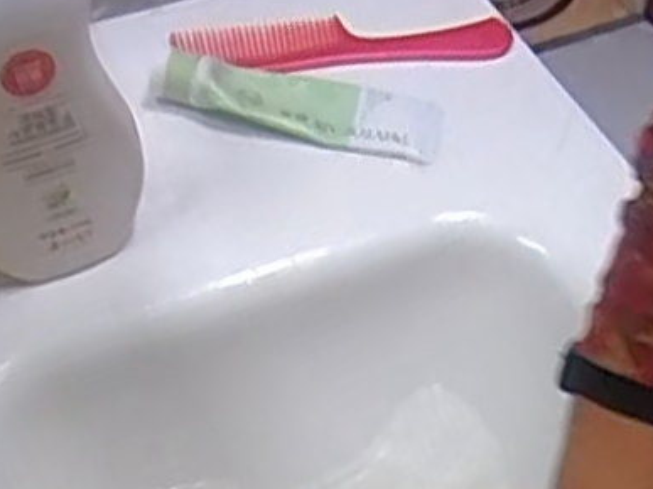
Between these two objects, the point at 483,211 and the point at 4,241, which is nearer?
the point at 4,241

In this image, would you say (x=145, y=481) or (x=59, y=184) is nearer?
(x=59, y=184)

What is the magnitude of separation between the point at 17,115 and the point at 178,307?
143mm

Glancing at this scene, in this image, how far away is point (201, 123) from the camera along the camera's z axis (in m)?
0.63

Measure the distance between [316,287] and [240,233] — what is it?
0.05m

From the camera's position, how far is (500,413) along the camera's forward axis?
2.030 ft

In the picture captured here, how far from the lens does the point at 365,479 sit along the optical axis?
0.60 m

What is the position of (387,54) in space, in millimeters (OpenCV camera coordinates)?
(37, -115, 671)

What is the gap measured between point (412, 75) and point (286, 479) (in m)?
0.25

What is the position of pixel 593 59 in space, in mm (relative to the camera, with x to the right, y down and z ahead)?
(460, -319, 1926)

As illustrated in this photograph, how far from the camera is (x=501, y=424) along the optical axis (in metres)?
0.62

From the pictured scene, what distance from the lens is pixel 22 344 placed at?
546 mm

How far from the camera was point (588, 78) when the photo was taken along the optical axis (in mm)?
1924

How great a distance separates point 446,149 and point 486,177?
2.8cm

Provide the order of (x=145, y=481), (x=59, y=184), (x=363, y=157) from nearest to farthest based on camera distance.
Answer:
(x=59, y=184), (x=145, y=481), (x=363, y=157)

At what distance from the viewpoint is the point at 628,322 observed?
0.38 metres

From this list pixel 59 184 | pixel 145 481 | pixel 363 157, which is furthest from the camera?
pixel 363 157

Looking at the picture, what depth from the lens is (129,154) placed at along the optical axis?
0.54m

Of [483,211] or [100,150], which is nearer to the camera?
[100,150]

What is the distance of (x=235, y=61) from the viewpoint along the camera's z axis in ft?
2.21

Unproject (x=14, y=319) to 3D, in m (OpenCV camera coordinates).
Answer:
(-0.159, 0.038, 0.553)

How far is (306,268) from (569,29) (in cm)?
146.6

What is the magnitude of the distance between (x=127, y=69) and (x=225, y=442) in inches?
9.49
